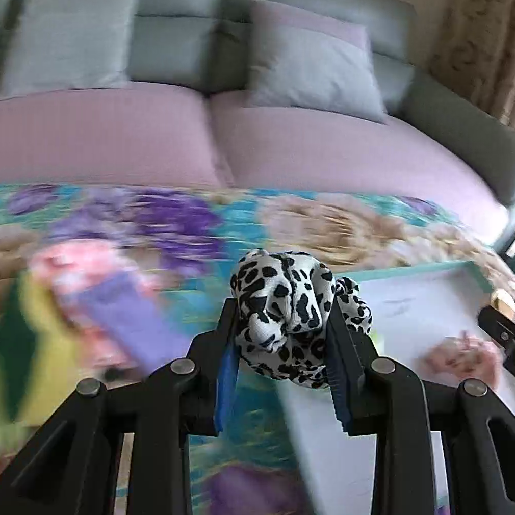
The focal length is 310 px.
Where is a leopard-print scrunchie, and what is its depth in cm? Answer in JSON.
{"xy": [290, 315], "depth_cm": 10.0}
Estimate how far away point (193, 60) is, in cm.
82.0
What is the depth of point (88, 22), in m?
0.59
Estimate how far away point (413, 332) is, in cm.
28.8
